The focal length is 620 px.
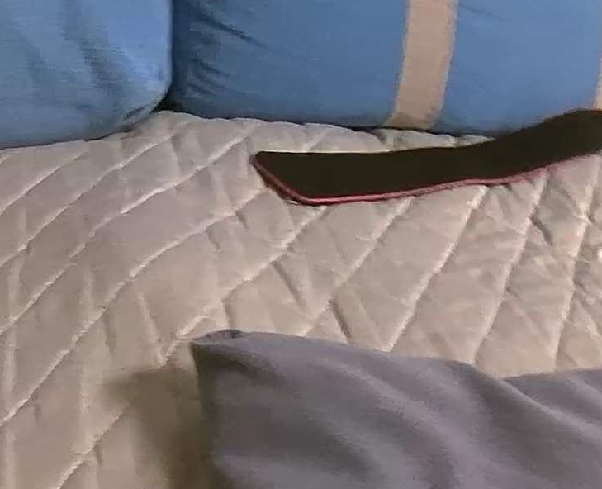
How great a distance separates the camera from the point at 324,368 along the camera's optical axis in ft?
0.688

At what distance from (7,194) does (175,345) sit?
0.183 metres

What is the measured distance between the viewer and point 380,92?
495mm

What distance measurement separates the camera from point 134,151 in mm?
418

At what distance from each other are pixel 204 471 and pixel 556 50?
0.489 m

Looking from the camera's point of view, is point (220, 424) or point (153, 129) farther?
point (153, 129)

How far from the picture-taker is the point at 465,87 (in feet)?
1.681

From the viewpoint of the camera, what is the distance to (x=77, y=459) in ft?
0.730

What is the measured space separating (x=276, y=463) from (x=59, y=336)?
0.443ft

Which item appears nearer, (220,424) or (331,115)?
(220,424)

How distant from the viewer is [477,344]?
0.329 meters

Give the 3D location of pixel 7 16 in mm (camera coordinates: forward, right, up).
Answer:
(368, -196, 165)

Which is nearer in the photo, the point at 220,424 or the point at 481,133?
the point at 220,424

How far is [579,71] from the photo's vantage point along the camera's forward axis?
54.0 cm

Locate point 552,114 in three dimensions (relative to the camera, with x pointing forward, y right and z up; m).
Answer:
(0.548, 0.235, 0.133)

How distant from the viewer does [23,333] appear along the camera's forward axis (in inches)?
10.86

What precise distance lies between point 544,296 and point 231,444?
25.6cm

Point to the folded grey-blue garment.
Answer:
(568,463)
